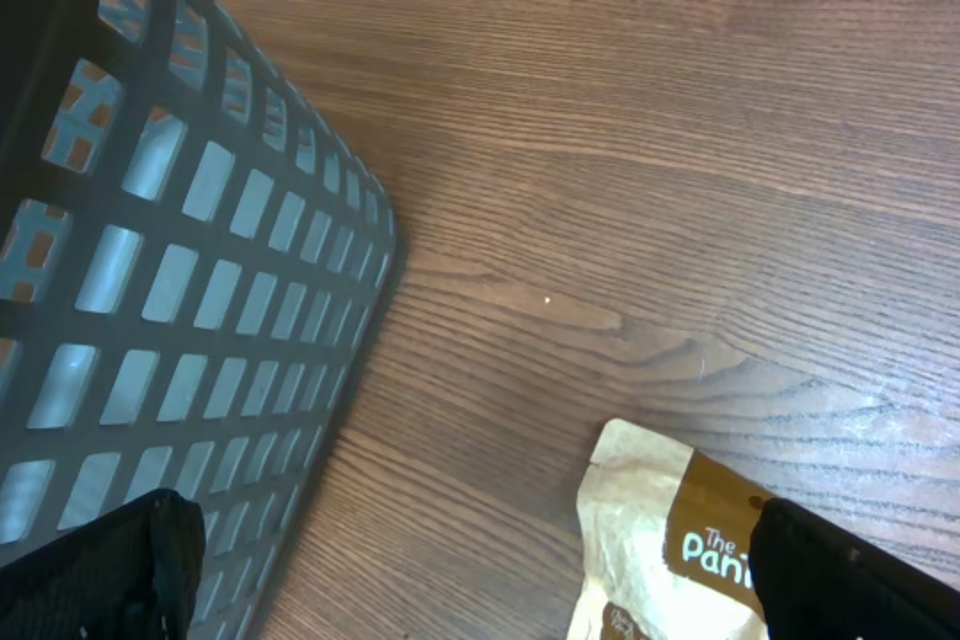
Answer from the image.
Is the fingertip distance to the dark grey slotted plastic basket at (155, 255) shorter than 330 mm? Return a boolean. true
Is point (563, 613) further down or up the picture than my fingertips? down
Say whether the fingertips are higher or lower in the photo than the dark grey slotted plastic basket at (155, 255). lower
